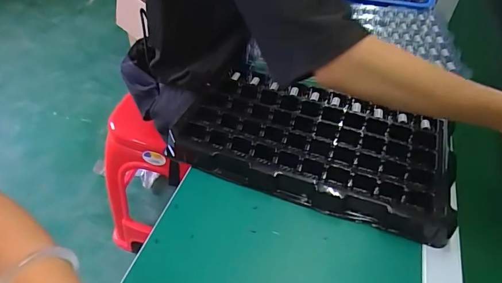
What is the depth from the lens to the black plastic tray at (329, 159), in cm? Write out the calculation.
Opposite edges: (177, 126), (456, 214)
Physical size across the view ≈ 40.7 cm
Apparent size = √((456 − 177)² + (214 − 126)²) = 293 px
Focal length ≈ 370 px
Distance = focal length × physical size / apparent size = 370 × 40.7 / 293 = 51.4 cm
